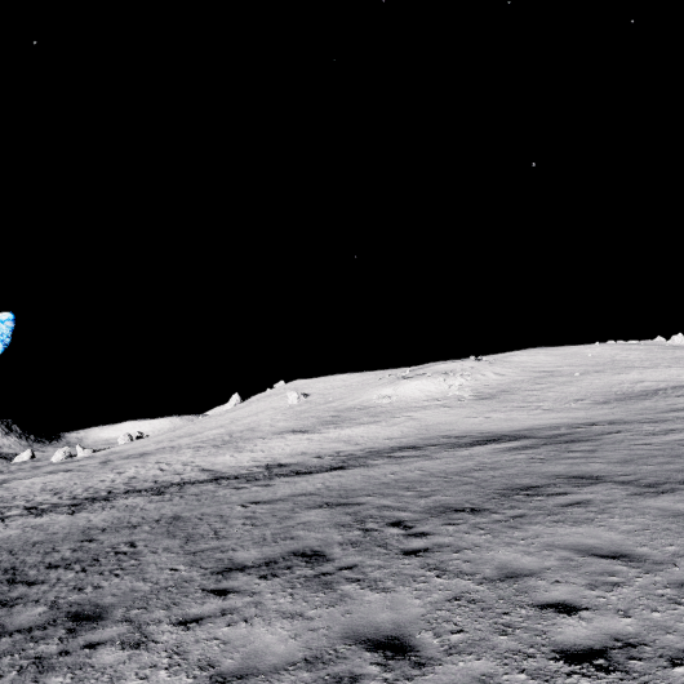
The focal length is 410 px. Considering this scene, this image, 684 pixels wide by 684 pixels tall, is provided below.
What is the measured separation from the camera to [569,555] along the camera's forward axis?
699 cm

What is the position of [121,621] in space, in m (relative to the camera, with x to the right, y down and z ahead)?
(-3.71, 4.78, 7.62)

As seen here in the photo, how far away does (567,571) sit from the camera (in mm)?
6468

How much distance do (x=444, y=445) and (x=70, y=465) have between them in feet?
185

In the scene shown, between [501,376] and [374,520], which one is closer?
[374,520]

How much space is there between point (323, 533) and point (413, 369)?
5990cm

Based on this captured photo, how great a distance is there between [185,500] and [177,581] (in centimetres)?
1121

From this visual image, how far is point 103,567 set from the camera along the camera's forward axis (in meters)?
11.1

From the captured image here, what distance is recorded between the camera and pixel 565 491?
35.4 ft

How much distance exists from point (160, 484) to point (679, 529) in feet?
87.3

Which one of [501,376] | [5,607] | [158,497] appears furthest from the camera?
[501,376]

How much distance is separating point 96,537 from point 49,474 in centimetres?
4057

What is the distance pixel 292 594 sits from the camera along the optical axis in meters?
7.46

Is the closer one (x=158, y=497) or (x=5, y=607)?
(x=5, y=607)

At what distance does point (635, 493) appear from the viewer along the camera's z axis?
9.61 meters

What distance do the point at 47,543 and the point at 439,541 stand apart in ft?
44.9

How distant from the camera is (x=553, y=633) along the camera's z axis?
5010mm

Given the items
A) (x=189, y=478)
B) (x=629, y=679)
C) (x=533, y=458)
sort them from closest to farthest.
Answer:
(x=629, y=679) < (x=533, y=458) < (x=189, y=478)

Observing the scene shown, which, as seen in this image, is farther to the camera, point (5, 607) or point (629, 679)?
point (5, 607)

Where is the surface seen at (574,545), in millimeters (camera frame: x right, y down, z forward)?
(4210, 3669, 7359)

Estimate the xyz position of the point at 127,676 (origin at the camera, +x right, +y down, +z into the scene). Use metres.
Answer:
(-2.76, 4.37, 5.85)

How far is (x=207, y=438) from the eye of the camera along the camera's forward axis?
56345mm

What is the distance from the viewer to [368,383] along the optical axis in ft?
223
